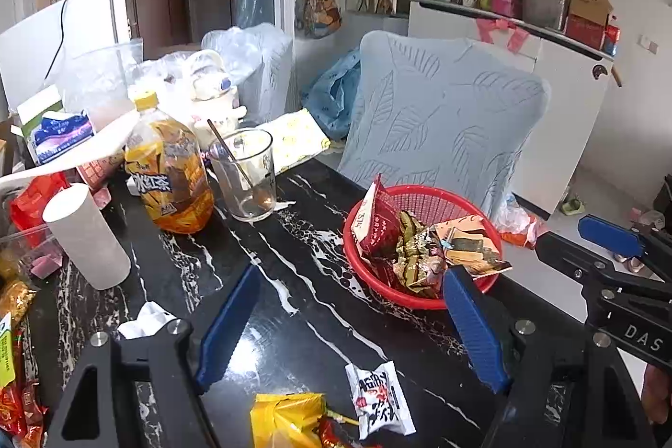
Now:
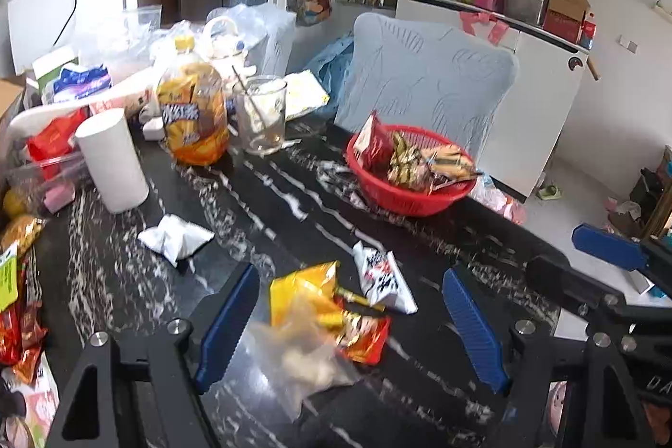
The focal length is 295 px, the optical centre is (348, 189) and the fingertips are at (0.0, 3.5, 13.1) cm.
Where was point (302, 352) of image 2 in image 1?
out of view
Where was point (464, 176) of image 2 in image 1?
[486, 271]
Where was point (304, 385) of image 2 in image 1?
out of view
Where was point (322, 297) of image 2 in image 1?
[303, 436]
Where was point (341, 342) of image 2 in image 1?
out of view
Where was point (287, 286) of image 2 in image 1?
[267, 417]
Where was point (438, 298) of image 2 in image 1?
[442, 408]
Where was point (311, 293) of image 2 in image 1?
[291, 430]
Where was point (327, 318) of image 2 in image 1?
out of view
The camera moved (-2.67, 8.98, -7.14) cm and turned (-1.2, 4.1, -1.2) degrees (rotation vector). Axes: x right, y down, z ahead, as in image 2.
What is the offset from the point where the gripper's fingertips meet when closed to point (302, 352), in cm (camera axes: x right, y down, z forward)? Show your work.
Match in image 1: out of view, so can't triangulate
Depth ≈ 21.1 cm
Right of the camera ≈ -3.8 cm
Down from the camera ≈ 13.3 cm
From the fingertips = (right, down, depth) - fingertips = (-3.8, 13.3, 21.1) - (0.0, 3.5, 13.1) = (-3.8, 9.8, 8.0) cm
Between the fingers? no
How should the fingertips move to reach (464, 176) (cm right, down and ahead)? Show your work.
Match in image 1: (486, 271)
Lens distortion: too large to triangulate
Depth ≈ 33.3 cm
Right of the camera ≈ 13.8 cm
Down from the camera ≈ -1.5 cm
From the fingertips = (right, down, depth) - fingertips = (13.8, -1.5, 33.3) - (0.0, 3.5, 13.1) = (13.8, -5.0, 20.2) cm
Between the fingers? no
